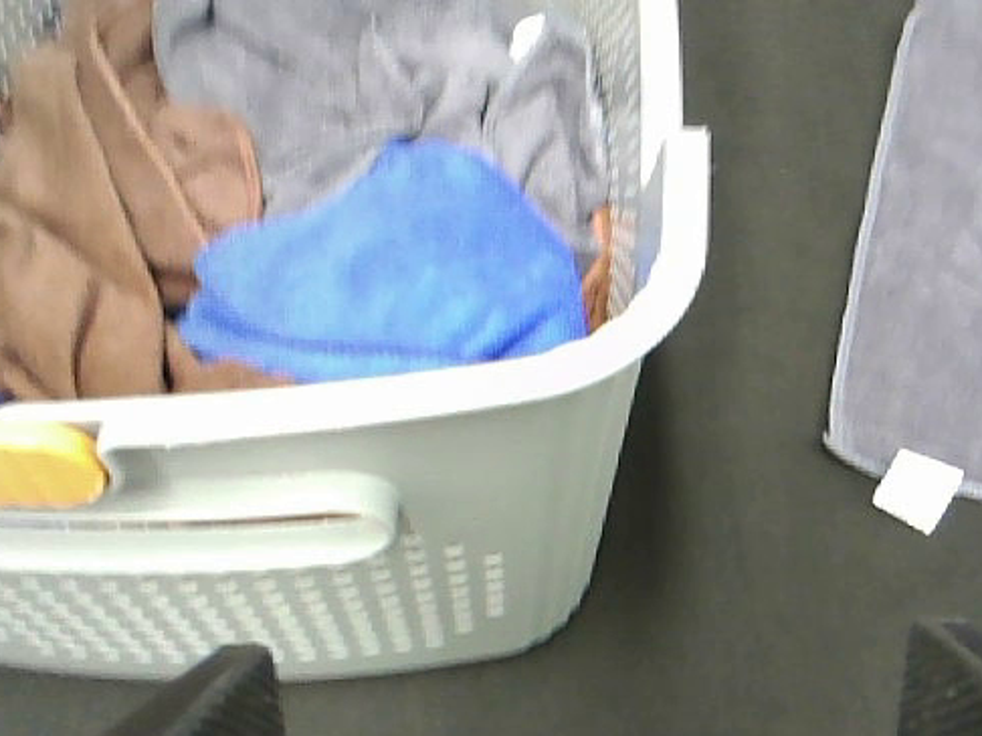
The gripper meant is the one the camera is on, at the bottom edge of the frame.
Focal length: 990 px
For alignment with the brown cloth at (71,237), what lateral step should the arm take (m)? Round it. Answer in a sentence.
The left-right offset of the brown cloth at (71,237) with respect to the end effector is 0.18 m left.

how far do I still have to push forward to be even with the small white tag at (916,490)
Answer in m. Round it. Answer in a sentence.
Looking down the gripper's axis, the fingertips are behind the small white tag at (916,490) by 0.27 m.

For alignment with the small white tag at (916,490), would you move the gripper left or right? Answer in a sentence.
With the gripper as reference, the small white tag at (916,490) sits to the right.

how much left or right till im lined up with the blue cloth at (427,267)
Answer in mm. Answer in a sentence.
Measured left/right from the fingertips, the blue cloth at (427,267) sits 54 mm left.

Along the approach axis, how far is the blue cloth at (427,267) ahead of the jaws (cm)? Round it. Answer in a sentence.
The along-axis distance from the fingertips to the blue cloth at (427,267) works out to 27 cm.

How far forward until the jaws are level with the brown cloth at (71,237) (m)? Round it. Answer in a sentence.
The remaining forward travel before the fingers are even with the brown cloth at (71,237) is 0.27 m.

